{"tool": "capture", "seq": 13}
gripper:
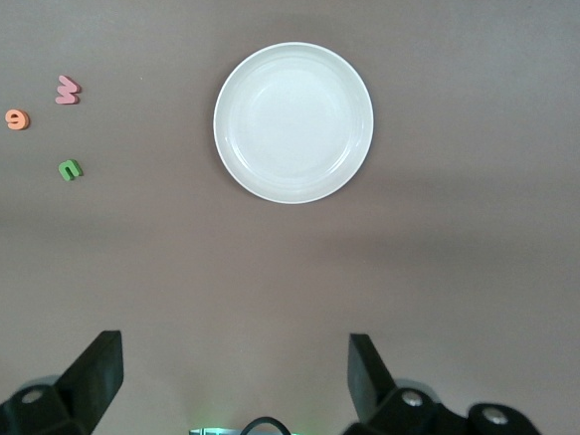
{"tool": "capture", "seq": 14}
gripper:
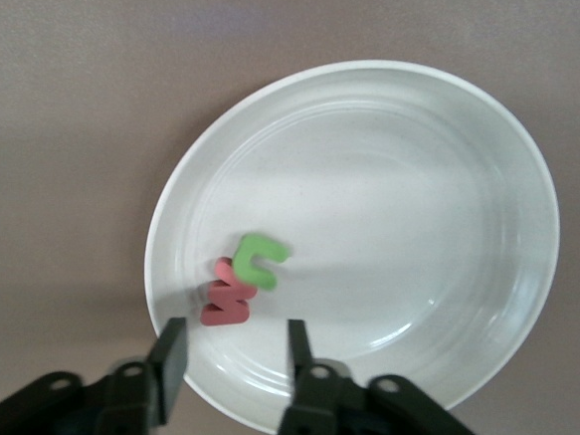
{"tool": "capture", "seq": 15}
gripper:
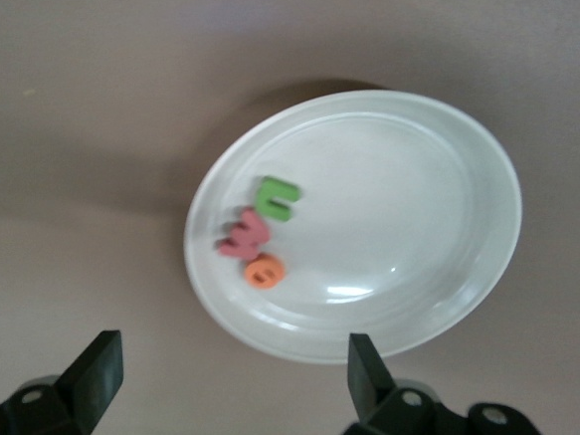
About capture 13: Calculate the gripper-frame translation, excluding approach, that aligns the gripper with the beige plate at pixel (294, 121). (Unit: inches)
About 2 inches right and 5 inches up.
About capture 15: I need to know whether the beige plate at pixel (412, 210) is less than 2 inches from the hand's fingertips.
No.
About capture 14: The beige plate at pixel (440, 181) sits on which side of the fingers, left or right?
The beige plate at pixel (440, 181)? right.
